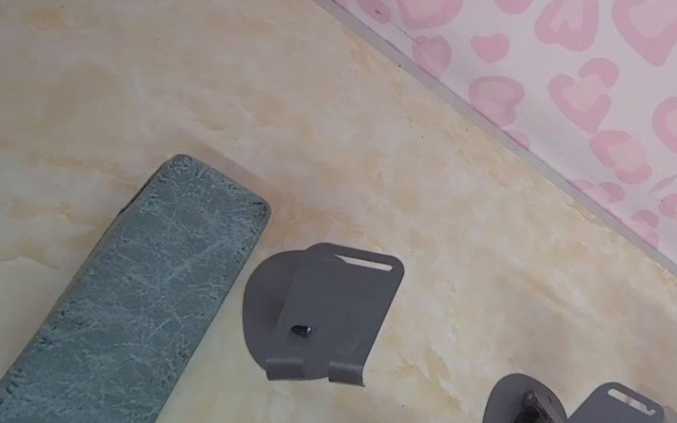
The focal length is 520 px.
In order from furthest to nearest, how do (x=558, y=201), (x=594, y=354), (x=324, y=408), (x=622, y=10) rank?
1. (x=558, y=201)
2. (x=594, y=354)
3. (x=622, y=10)
4. (x=324, y=408)

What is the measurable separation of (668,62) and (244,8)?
0.36 meters

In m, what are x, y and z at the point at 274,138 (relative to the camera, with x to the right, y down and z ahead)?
(-0.043, -0.052, 0.418)

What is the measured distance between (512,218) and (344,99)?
0.597 ft

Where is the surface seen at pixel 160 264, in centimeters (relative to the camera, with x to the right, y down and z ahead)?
(-9.1, 2.6, 32.4)

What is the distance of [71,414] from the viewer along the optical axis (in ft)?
0.94

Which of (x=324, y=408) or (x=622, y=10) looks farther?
(x=622, y=10)

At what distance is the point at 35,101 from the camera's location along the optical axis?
0.38 metres

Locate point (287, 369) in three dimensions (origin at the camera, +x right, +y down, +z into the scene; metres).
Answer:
(-0.025, 0.084, 0.318)

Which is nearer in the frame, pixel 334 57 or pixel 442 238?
pixel 442 238

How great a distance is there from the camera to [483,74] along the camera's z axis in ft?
1.62

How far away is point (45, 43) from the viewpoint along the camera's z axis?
0.39 meters

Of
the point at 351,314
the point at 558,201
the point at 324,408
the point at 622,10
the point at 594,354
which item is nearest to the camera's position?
the point at 351,314

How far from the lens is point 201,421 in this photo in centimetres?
33.0

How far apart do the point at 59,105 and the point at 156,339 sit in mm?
162

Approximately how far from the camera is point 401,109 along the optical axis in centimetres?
47.1

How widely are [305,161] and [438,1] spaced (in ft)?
0.62

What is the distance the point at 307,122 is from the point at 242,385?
190 millimetres

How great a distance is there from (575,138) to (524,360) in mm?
225

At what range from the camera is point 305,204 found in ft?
1.32

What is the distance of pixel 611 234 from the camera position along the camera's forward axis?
1.632 feet

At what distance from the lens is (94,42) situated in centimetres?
40.5

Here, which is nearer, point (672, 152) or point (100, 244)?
point (100, 244)
